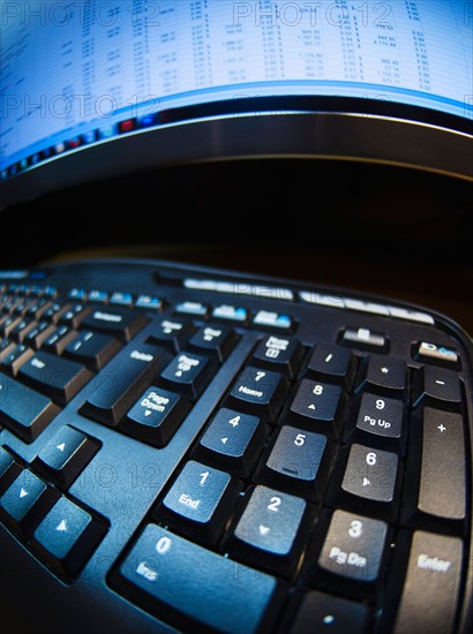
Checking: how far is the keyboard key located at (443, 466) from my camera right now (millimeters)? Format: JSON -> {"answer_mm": 163}
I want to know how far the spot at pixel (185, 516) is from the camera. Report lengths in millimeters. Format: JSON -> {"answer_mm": 159}
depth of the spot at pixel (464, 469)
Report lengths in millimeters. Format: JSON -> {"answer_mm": 163}
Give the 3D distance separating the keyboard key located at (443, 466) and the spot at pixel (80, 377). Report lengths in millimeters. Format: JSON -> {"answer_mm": 122}
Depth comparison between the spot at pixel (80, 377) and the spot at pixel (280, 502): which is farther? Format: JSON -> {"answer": "spot at pixel (80, 377)"}
